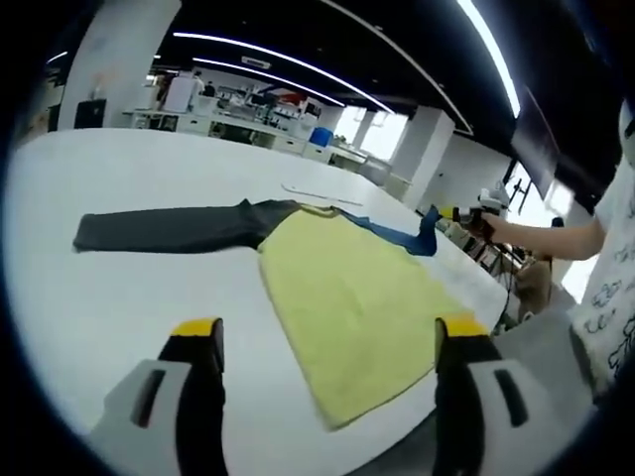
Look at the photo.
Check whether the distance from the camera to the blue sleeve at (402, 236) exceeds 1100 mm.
Nope

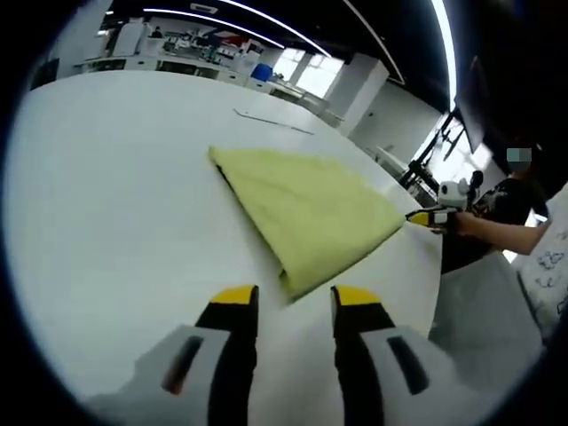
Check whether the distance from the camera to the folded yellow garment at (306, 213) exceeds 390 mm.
Nope

